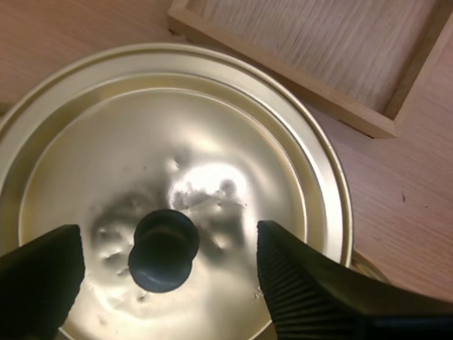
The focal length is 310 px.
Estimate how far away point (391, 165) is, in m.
0.22
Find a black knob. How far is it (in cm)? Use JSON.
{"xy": [164, 248], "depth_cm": 11.3}
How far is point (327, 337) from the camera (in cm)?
6.5
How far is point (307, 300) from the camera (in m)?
0.07
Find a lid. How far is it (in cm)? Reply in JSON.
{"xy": [224, 134], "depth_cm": 14.1}
